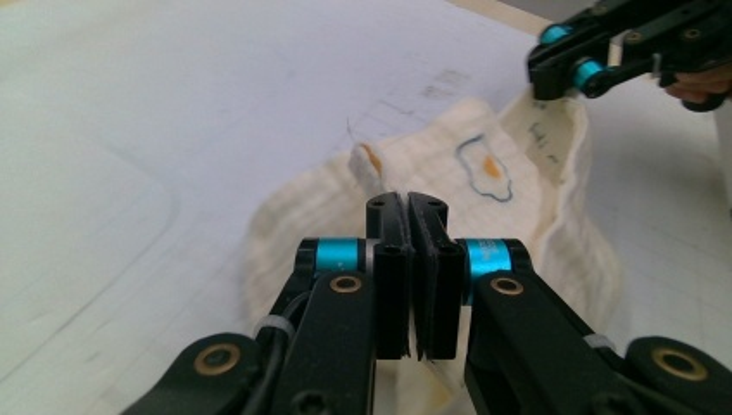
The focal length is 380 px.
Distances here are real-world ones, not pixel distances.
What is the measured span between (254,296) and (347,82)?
6.75 inches

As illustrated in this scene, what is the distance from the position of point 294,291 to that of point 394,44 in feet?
0.935

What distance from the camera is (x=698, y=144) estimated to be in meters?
0.291

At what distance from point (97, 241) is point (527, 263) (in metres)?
0.178

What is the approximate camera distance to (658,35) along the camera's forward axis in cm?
17.7

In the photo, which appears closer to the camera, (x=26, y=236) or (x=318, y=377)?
(x=318, y=377)

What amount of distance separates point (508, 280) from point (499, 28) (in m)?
0.363

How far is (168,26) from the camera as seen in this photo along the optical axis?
27.8cm

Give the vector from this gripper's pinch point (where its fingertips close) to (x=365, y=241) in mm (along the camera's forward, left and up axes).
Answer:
(-24, 11, -2)

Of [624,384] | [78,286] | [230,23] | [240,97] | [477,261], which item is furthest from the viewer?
[230,23]

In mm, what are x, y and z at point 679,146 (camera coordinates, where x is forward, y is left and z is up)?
(285, -242, 46)

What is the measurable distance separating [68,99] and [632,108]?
0.409 m

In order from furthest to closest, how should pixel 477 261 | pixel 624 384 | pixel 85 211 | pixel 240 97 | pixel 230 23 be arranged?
pixel 230 23, pixel 240 97, pixel 85 211, pixel 477 261, pixel 624 384

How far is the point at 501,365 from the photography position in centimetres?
6.1

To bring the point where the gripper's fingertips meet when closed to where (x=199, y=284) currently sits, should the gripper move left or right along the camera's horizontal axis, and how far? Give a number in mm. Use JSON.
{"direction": "left", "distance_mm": 82}

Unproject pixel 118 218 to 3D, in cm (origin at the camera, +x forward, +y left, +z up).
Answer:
(17.5, 11.6, -0.6)

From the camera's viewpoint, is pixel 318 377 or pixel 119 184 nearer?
pixel 318 377

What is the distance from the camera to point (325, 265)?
84mm

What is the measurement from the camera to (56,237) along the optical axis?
0.165m

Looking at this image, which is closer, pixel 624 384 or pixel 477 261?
pixel 624 384

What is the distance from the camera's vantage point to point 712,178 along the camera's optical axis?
0.265 meters

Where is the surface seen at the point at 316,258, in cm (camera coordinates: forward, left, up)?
(8.4, 1.1, -1.2)

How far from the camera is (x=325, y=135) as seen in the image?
23.2cm

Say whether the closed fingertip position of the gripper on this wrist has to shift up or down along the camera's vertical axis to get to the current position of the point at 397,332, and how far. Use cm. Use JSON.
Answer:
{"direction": "down", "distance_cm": 2.1}

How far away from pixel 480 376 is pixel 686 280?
20.3 centimetres

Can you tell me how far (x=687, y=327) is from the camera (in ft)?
0.610

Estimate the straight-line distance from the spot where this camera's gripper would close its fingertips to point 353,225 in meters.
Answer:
0.062
